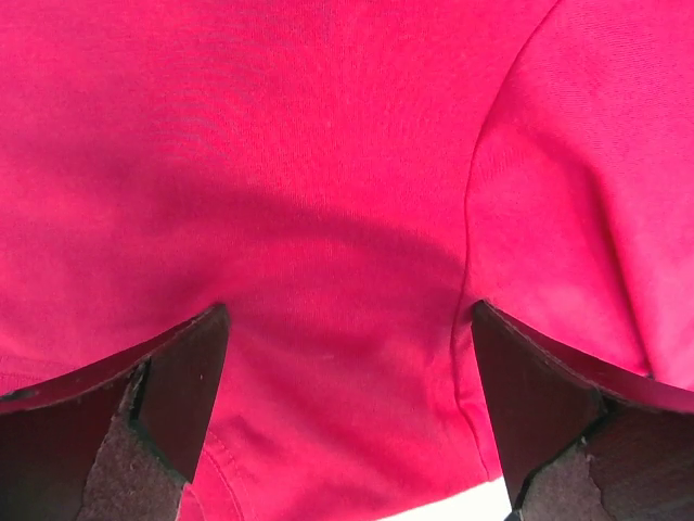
**how much further does the gripper need to advance to be level with the cloth at pixel <347, 217>
Measure in centimetres.**
1.5cm

**Gripper aimed at the cloth at pixel <347, 217>, within 1cm? Reply YES or NO.**
NO

